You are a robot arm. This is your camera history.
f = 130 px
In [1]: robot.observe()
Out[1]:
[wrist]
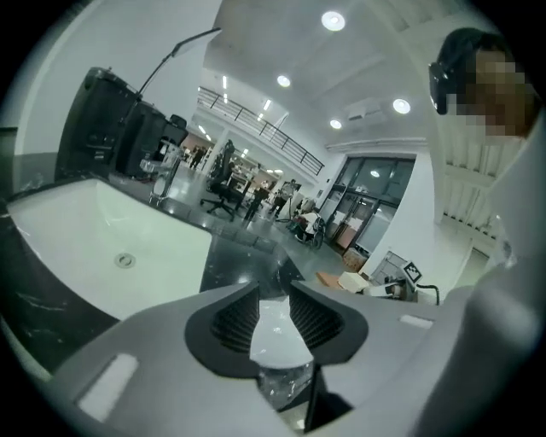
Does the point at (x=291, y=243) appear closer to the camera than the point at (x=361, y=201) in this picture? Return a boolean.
True

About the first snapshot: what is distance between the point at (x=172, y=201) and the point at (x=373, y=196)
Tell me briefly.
The distance is about 5.5 meters.

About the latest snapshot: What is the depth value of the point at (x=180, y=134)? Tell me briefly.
I'd say 1.6 meters.

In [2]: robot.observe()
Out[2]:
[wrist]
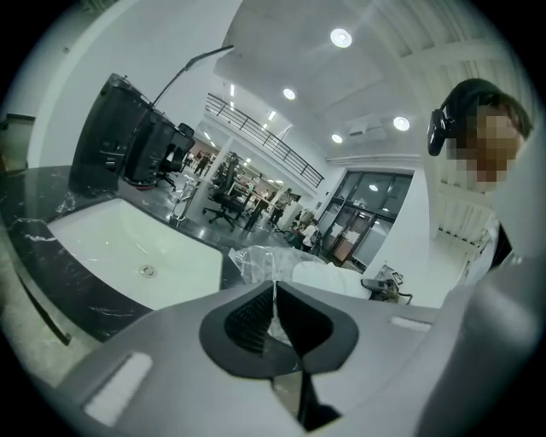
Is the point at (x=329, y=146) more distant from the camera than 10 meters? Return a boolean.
False

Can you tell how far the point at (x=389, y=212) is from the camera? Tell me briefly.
Close to 3.6 meters.

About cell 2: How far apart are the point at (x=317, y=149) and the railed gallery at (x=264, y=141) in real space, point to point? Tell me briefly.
They're about 3.0 meters apart.

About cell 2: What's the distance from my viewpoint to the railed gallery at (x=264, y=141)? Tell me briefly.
Depth: 5.8 meters.

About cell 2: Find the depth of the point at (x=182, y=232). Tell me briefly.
About 0.4 meters.

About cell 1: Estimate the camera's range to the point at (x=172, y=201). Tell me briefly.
The camera is 0.4 meters from the point at (x=172, y=201).

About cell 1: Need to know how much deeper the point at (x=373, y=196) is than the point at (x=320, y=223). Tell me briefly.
That's about 0.6 meters.

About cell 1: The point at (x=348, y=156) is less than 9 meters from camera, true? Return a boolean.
True

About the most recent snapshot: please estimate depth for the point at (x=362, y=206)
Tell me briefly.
Close to 4.5 meters.

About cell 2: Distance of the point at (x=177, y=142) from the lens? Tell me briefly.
About 1.6 meters.

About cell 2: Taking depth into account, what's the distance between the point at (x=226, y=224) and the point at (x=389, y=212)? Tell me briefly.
About 5.1 meters apart.

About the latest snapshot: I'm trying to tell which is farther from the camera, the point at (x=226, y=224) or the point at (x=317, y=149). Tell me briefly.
the point at (x=317, y=149)

